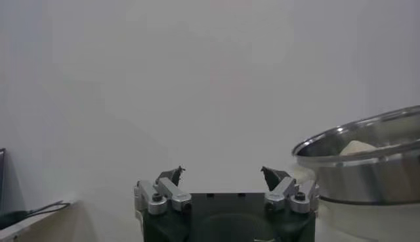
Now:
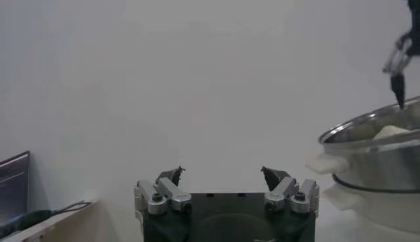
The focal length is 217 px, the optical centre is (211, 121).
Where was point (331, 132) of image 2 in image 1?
[304, 143]
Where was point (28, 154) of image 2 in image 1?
[4, 152]
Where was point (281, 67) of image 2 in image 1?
[265, 76]
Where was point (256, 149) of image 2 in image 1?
[237, 155]
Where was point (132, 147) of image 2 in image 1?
[115, 149]
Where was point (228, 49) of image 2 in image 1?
[214, 56]
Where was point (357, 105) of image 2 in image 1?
[333, 116]
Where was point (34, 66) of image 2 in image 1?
[14, 61]
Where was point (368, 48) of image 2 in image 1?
[345, 63]
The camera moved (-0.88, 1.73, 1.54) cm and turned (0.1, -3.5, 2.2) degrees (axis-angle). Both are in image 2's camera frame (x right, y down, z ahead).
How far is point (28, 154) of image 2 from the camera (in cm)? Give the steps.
Same point in image 1: (4, 152)
Lens distortion: small
Without the rotation = (4, 152) rotated by (-0.1, 3.5, -2.2) degrees = (29, 158)
Shift in y = 158 - 154 = 4 px, too small to triangulate
Estimated depth ≈ 75.2 cm
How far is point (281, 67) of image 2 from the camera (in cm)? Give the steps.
Same point in image 1: (265, 76)
Lens distortion: small
Without the rotation = (265, 76) rotated by (-0.1, 3.5, -2.2) degrees = (277, 73)
Shift in y = 73 - 67 = 6 px, too small to triangulate
Estimated depth ≈ 68.7 cm
